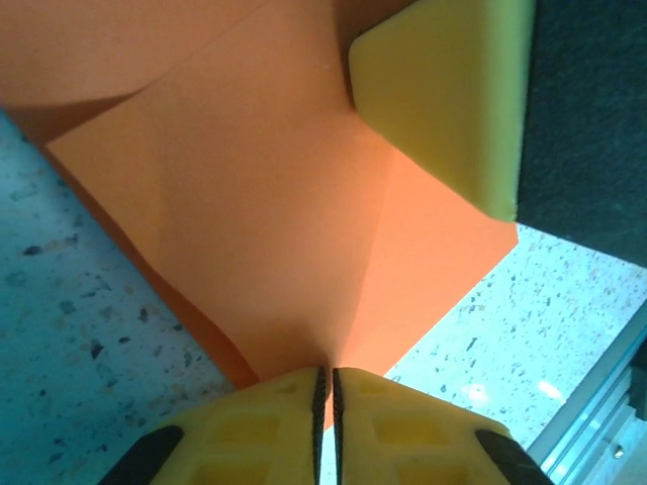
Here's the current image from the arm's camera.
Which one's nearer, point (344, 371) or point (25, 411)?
Point (25, 411)
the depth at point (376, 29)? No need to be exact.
~6 cm
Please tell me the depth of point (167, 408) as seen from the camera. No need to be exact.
~8 cm
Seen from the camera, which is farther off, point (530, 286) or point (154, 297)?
Point (530, 286)
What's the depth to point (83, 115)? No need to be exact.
~6 cm
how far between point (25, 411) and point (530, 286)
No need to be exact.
~15 cm
